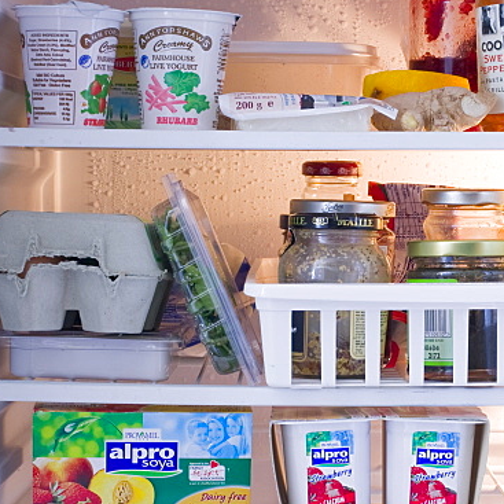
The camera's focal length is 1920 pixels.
**Question:** For this image, determine the depth of the white plastic basket.
**Answer:** 1.23 m

